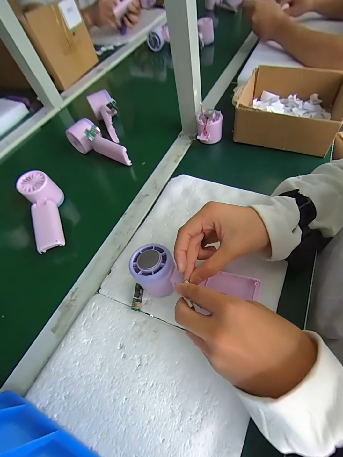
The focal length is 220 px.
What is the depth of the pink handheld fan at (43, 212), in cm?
38.4
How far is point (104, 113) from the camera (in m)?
0.51
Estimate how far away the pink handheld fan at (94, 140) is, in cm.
47.3
